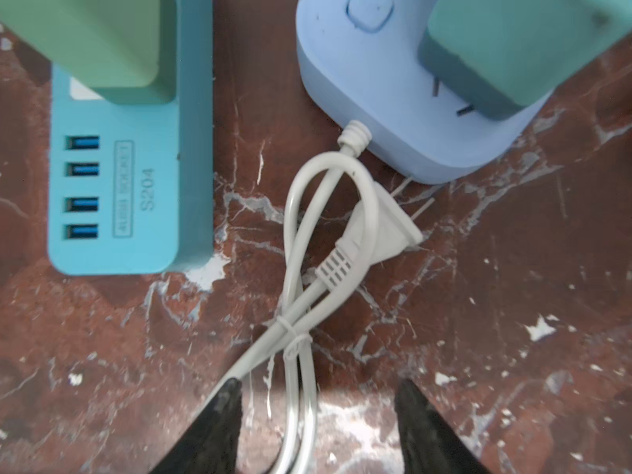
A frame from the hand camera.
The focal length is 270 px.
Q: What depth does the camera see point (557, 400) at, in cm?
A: 12.2
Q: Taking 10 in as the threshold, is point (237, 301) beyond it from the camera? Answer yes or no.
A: No.
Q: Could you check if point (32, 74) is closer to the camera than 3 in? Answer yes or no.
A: No.
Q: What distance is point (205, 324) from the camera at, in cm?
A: 12.6
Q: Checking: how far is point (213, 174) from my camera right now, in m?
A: 0.130
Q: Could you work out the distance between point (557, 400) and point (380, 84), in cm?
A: 15.2
